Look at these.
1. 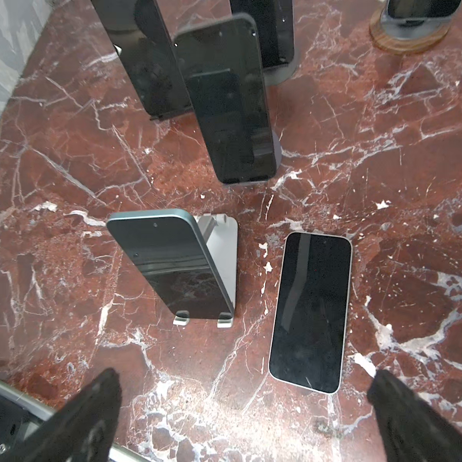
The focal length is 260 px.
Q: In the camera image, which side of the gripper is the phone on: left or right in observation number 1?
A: right
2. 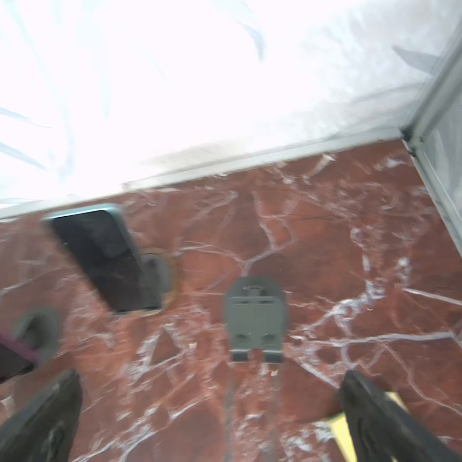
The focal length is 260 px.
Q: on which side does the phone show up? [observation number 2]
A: left
